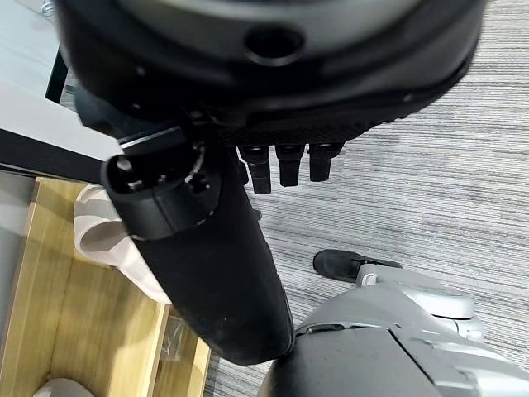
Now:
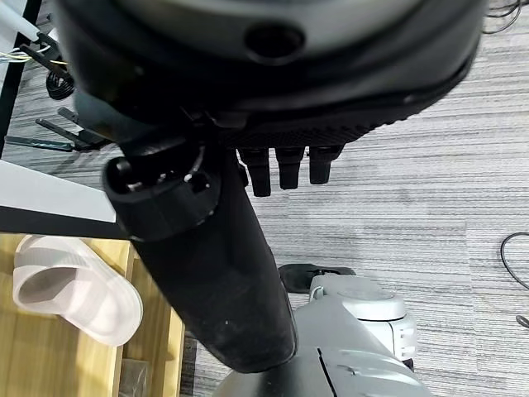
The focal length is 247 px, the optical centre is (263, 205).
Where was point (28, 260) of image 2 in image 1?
[89, 210]
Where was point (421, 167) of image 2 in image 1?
[502, 164]
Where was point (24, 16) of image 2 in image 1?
out of view
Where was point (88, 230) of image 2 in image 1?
hidden
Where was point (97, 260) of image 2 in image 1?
hidden
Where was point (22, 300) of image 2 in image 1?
[82, 248]
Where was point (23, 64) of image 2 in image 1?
hidden
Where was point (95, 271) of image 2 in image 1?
hidden
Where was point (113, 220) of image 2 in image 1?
hidden
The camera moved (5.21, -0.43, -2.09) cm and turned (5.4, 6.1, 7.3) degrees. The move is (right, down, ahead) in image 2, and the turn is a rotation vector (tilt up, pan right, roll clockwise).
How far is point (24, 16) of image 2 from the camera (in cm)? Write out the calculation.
In image 1: out of view, so can't triangulate
Depth by eye ≈ 96.2 cm
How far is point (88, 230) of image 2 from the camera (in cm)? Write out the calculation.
In image 1: hidden, so can't triangulate
Depth by eye ≈ 34.2 cm
